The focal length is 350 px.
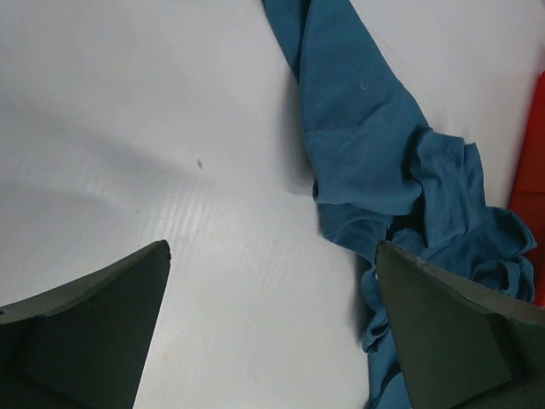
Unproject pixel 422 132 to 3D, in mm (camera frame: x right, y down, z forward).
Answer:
(152, -73, 348)

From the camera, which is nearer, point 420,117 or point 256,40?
point 256,40

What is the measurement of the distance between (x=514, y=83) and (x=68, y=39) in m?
0.579

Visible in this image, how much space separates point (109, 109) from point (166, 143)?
0.038m

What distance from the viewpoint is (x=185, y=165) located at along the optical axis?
22.7cm

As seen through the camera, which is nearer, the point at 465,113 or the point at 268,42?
the point at 268,42

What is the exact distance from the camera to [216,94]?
235 millimetres

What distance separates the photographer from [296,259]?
0.957ft

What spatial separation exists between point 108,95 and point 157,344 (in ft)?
0.525

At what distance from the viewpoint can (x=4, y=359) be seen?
0.060 meters

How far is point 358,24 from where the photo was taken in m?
0.284

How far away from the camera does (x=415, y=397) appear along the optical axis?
0.352 ft

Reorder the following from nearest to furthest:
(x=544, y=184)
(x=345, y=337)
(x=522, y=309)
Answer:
(x=522, y=309)
(x=345, y=337)
(x=544, y=184)

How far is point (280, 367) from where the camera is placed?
0.967ft

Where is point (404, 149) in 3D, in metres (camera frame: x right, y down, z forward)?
(0.131, -0.054, 0.340)

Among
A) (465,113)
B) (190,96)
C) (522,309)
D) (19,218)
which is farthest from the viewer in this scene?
(465,113)

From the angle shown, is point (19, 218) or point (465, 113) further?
point (465, 113)

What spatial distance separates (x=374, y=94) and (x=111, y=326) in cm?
27.4

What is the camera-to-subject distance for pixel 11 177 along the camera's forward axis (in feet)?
0.576

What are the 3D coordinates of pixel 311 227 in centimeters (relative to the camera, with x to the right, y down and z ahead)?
(3.3, 2.0, 29.8)

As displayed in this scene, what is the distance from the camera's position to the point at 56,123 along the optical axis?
7.25 inches

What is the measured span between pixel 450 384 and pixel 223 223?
0.605 ft

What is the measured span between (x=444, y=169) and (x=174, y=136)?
11.00 inches
